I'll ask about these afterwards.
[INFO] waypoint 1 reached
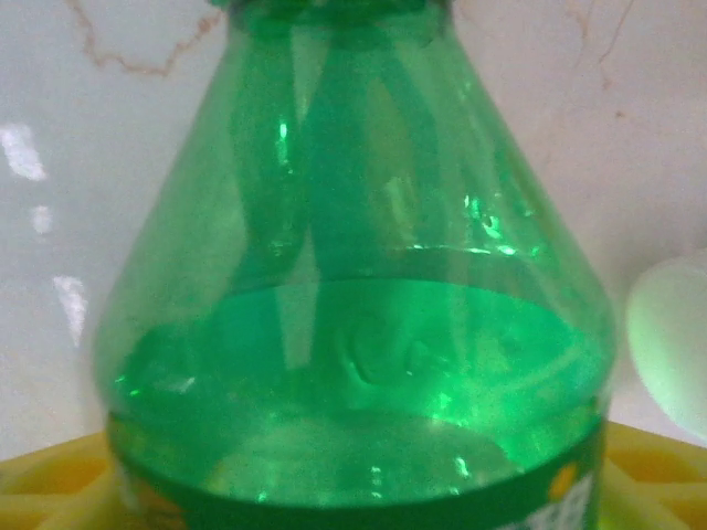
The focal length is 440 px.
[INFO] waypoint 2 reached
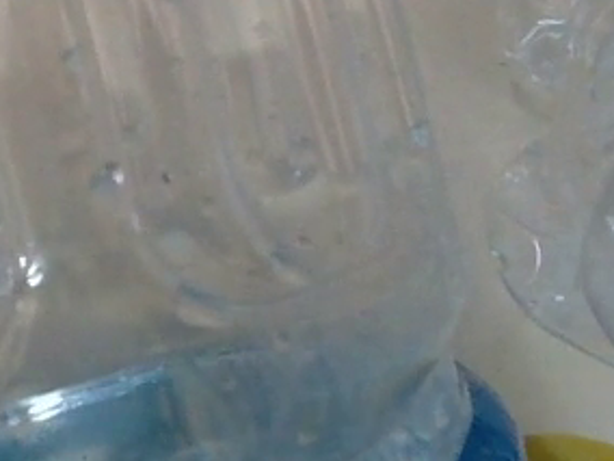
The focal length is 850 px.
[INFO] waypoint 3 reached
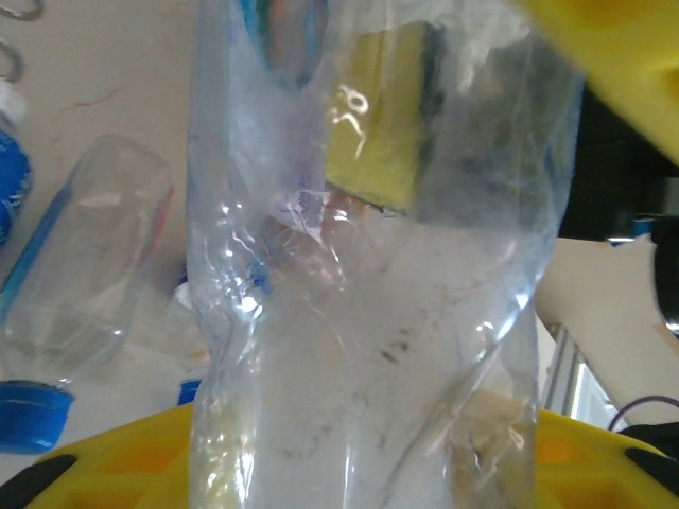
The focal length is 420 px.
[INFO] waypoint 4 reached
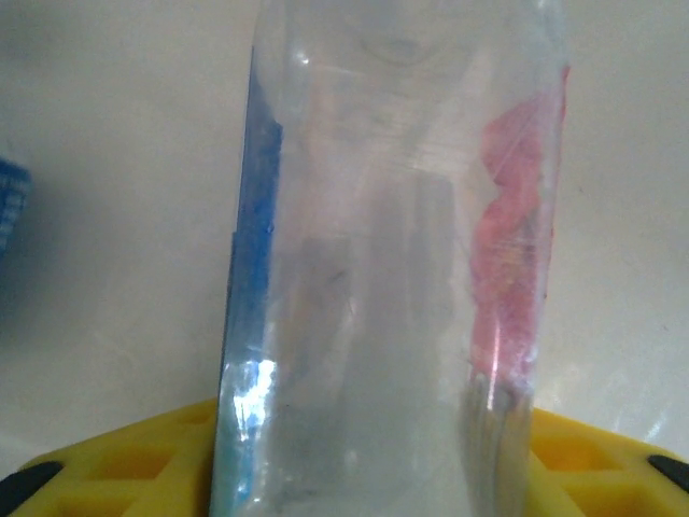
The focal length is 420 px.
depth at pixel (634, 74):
13 centimetres.
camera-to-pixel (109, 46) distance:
11 centimetres.
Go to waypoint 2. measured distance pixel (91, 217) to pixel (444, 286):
4 centimetres.
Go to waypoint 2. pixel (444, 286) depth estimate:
11 centimetres.
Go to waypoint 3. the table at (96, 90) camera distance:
30 centimetres.
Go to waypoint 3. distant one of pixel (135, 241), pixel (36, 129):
Pixel (36, 129).
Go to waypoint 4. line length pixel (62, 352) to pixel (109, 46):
8 centimetres.
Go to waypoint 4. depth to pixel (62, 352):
10 centimetres.
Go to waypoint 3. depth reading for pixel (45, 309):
18 centimetres.
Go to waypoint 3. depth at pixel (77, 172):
23 centimetres.
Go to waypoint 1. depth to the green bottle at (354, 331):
10 centimetres.
